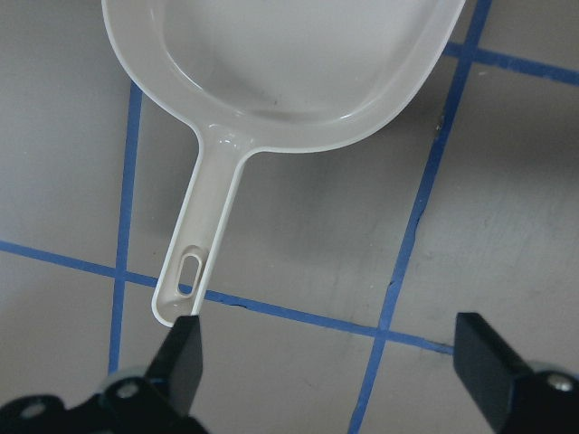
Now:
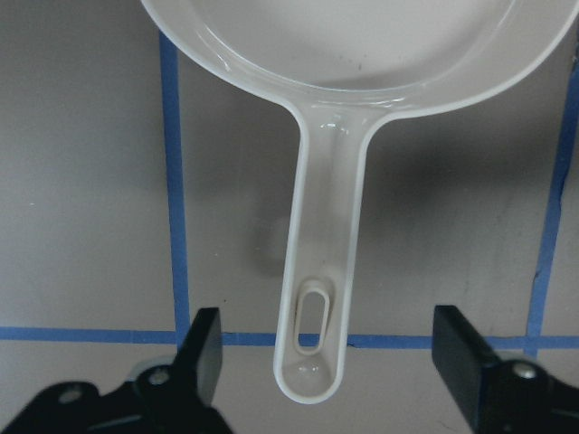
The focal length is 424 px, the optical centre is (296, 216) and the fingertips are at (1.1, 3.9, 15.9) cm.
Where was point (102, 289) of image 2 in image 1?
[66, 226]
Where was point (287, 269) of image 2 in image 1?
[174, 236]
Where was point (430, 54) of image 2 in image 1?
[328, 104]
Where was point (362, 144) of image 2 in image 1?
[238, 163]
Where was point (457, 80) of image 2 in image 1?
[341, 127]
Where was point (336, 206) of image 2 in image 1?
[215, 202]
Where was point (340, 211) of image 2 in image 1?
[217, 206]
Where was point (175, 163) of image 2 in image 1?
[132, 143]
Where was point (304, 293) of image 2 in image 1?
[185, 255]
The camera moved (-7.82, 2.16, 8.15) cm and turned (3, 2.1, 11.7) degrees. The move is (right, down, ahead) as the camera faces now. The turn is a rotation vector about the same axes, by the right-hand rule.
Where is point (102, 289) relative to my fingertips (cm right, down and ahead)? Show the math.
Match in image 1: (66, 226)
Lens distortion: small
Corrected for the turn = (66, 226) rotated by (-3, -2.1, -11.7) degrees = (54, 298)
Parallax in x = 54 - 102 = -48 px
Pixels from centre = 54 - 296 = -242 px
Depth = (focal length · move right - pixels from centre · move ahead) / parallax = (424 · (-7.82) - (-242) · 8.15) / (-48) = (-3315.68 - (-1972.3)) / (-48) = -1343.38 / (-48) = 28.0 cm
Right of the camera = (x - centre x) · depth / focal length = (102 - 296) · 28.0 / 424 = -12.8 cm
Down from the camera = (y - centre y) · depth / focal length = (289 - 216) · 28.0 / 424 = 4.8 cm
From the fingertips = (right, down, depth) - fingertips = (-12.8, 4.8, 28.0) - (1.1, 3.9, 15.9) = (-13.9, 0.9, 12.1) cm
Is that point where the fingertips would close? no
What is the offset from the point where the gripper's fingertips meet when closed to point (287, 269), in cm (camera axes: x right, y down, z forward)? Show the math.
Match in image 1: (174, 236)
Lens distortion: small
Corrected for the turn = (174, 236) rotated by (-3, -2.1, -11.7) degrees = (165, 285)
Parallax in x = 165 - 287 = -122 px
Pixels from centre = 165 - 296 = -131 px
Depth = (focal length · move right - pixels from centre · move ahead) / parallax = (424 · (-7.82) - (-131) · 8.15) / (-122) = (-3315.68 - (-1067.65)) / (-122) = -2248.03 / (-122) = 18.4 cm
Right of the camera = (x - centre x) · depth / focal length = (287 - 296) · 18.4 / 424 = -0.4 cm
Down from the camera = (y - centre y) · depth / focal length = (269 - 216) · 18.4 / 424 = 2.3 cm
From the fingertips = (right, down, depth) - fingertips = (-0.4, 2.3, 18.4) - (1.1, 3.9, 15.9) = (-1.5, -1.6, 2.5) cm
Is that point where the fingertips would close? no
